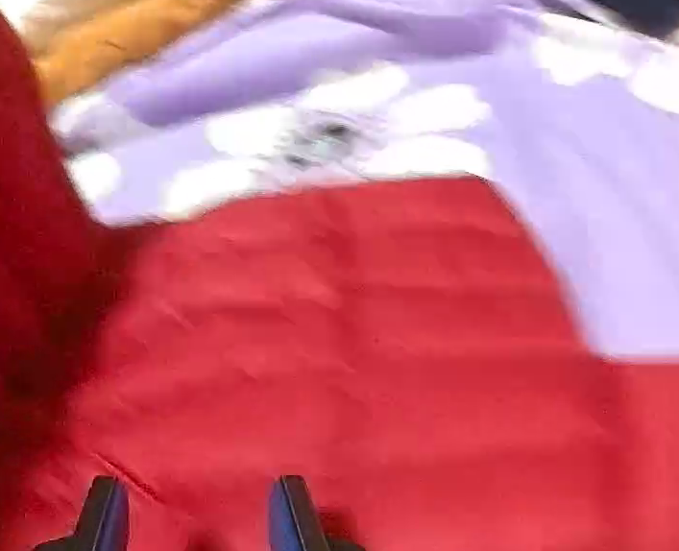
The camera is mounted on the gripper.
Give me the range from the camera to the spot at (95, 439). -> 15.8 cm
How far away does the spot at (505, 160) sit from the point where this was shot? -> 34.3 cm
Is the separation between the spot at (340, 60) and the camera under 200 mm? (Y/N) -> N
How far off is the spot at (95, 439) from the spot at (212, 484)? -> 4.2 cm
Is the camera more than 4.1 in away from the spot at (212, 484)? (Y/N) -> Y
